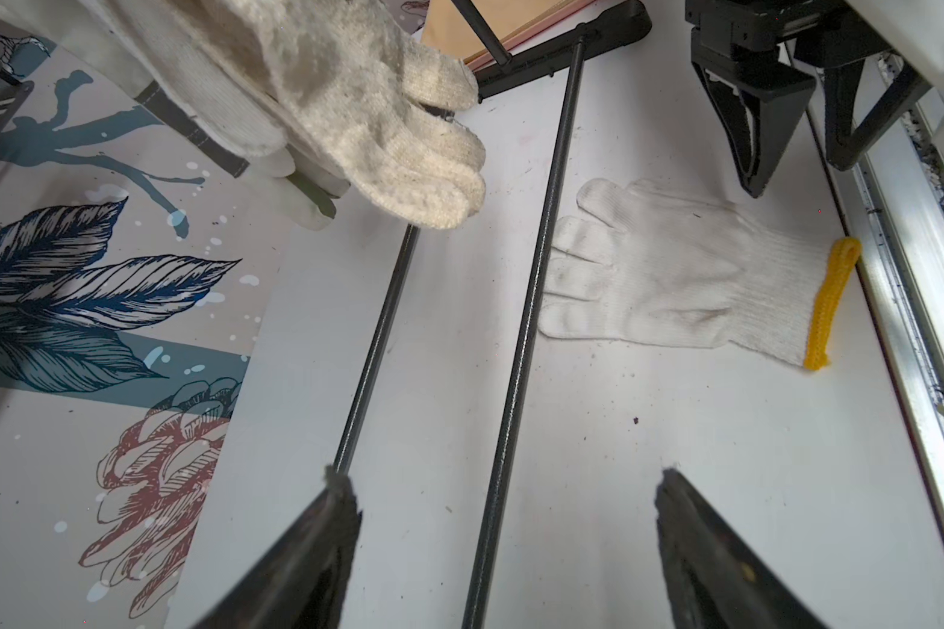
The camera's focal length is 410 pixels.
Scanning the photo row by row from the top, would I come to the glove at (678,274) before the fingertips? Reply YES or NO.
YES.
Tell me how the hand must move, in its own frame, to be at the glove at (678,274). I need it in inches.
The gripper should go 5 inches right, 2 inches down and 7 inches forward.
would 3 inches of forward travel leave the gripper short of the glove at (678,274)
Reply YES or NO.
YES
